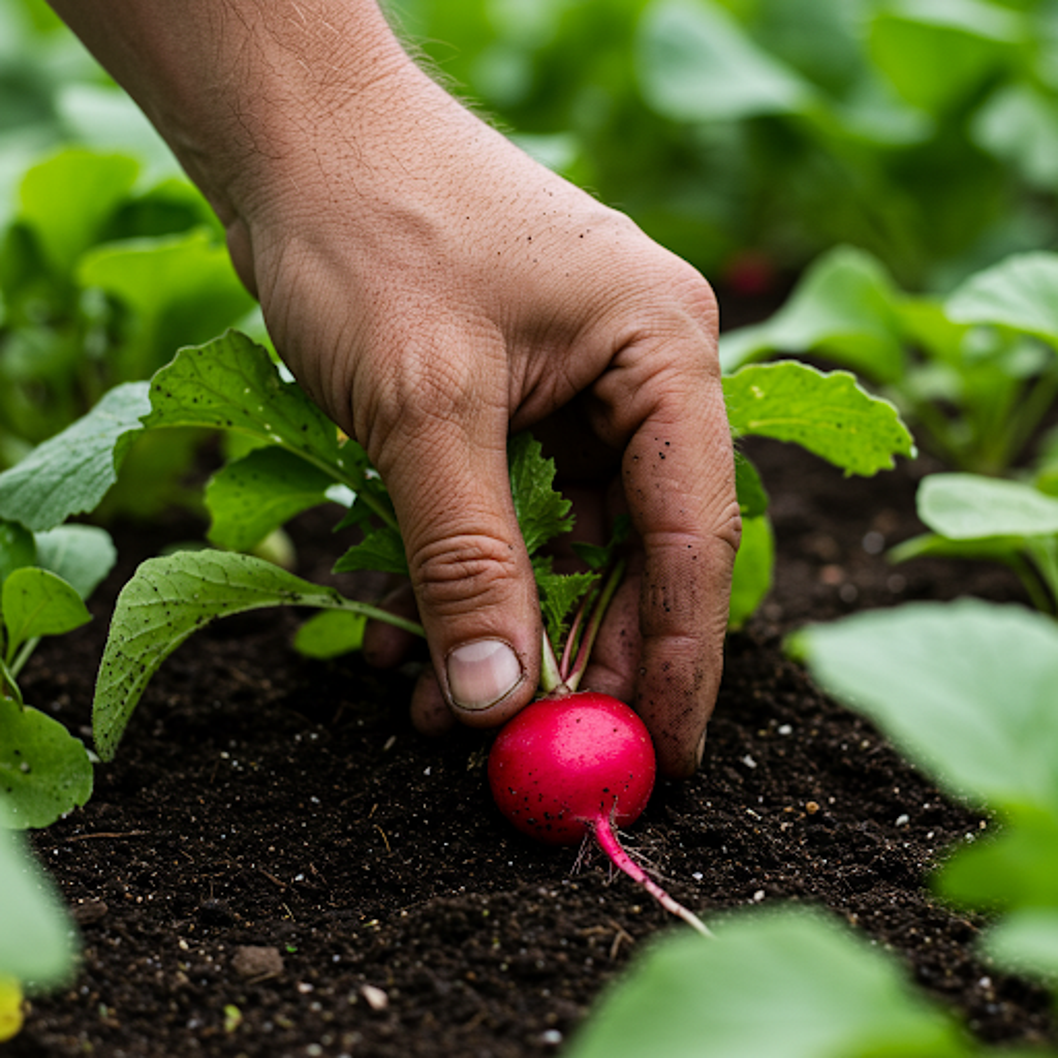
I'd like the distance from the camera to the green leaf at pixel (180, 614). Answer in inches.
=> 13.9 in
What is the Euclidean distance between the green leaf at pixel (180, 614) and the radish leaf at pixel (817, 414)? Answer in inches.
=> 5.5 in
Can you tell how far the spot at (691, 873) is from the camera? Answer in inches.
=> 13.2 in
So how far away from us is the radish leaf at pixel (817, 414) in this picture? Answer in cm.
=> 37.2 cm
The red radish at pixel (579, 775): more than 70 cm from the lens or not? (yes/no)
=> No
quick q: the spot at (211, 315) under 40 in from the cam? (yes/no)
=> Yes
